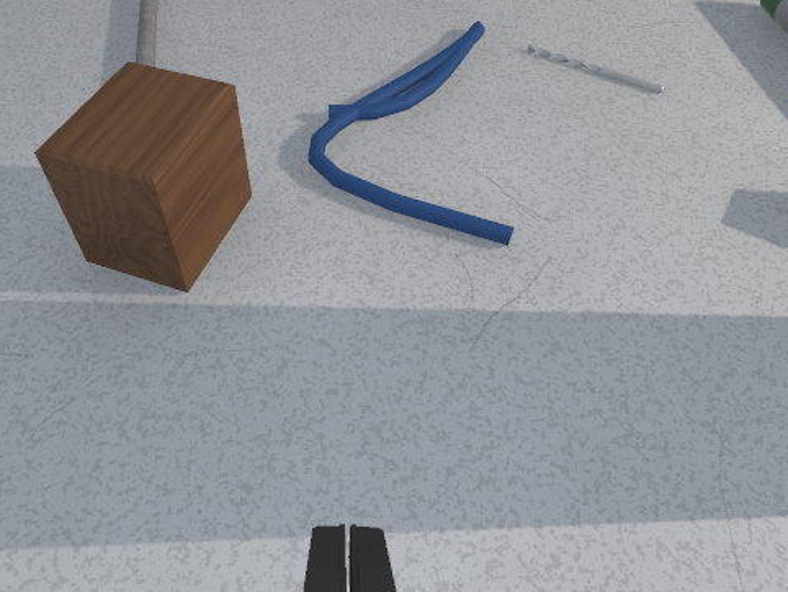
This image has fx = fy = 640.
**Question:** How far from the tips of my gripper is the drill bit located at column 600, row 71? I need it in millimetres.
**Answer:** roughly 235 millimetres

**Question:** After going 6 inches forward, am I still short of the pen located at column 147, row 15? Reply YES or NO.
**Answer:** YES

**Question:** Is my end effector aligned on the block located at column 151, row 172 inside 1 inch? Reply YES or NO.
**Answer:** NO

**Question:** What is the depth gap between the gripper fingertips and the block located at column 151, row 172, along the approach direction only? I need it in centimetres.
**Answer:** Something like 7.8 centimetres.

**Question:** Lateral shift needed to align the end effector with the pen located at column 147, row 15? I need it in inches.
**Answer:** Roughly 3.5 inches to the left for the pen located at column 147, row 15.

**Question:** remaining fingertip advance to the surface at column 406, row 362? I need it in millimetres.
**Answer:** That'd be 75 millimetres.

